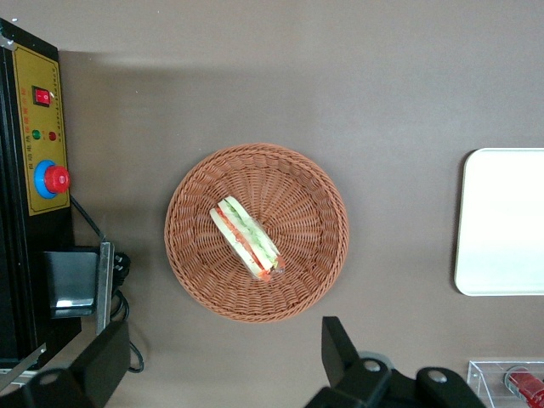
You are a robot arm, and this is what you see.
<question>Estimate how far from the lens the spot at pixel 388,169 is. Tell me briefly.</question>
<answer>About 56.9 cm.</answer>
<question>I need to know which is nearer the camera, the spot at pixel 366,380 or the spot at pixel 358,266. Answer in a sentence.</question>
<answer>The nearer one is the spot at pixel 366,380.</answer>
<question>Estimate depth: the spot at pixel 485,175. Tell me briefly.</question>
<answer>Depth: 57.2 cm.</answer>
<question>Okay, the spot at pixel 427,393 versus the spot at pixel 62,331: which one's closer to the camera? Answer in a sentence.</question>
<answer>It's the spot at pixel 427,393.</answer>
